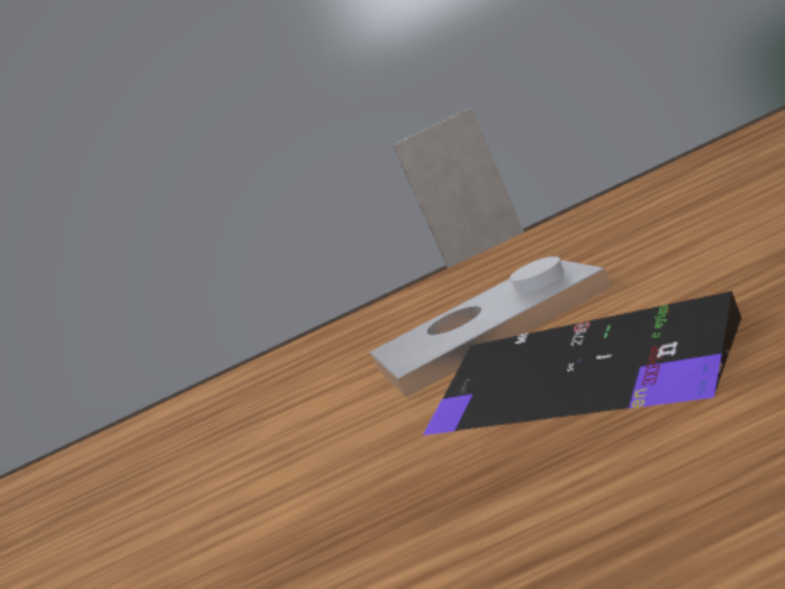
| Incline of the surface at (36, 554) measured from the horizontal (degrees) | 0 |
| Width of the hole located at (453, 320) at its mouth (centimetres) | 3.4 |
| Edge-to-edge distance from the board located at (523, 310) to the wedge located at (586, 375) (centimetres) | 1.1 |
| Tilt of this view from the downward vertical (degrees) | 78 |
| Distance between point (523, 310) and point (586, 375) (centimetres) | 9.4 |
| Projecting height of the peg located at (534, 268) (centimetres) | 0.8 |
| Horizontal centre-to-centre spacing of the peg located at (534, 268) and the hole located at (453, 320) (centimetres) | 5.4 |
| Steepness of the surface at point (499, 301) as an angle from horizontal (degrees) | 0 |
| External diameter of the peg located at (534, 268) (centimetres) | 3.0 |
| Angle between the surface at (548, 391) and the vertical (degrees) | 79 |
